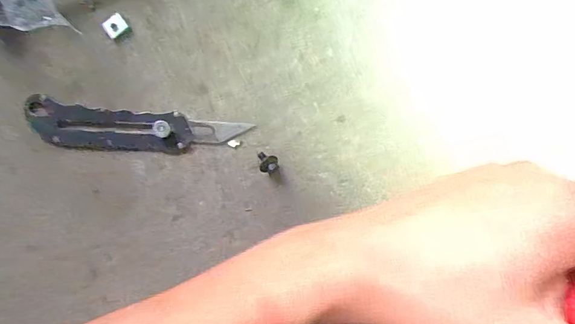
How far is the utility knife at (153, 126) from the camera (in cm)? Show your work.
Opposite edges: (25, 102), (250, 129)
True size parallel to the image plane ≈ 19.1 cm
Apparent size = √((250 − 25)² + (129 − 102)²) = 227 px
Focal length ≈ 440 px
Distance from the camera = focal length × true size / apparent size = 440 × 19.1 / 227 = 37.0 cm
